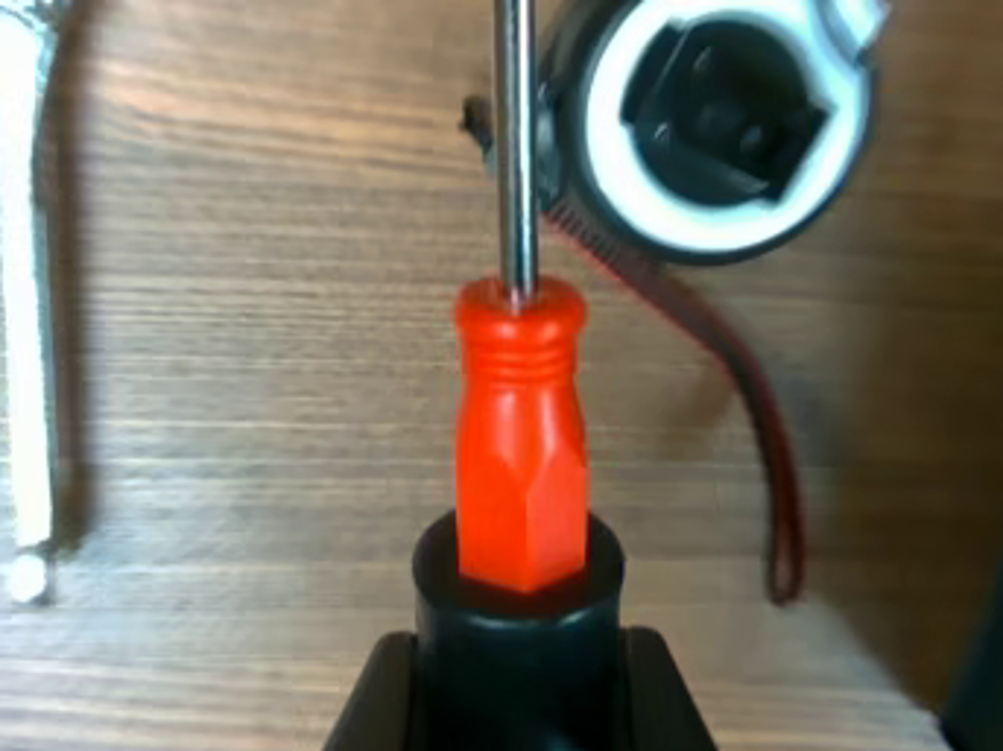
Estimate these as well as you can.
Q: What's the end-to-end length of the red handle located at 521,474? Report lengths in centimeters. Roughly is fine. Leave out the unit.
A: 2
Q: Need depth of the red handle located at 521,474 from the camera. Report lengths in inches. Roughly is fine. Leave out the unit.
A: 3
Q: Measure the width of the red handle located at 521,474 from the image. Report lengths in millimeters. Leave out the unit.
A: 10
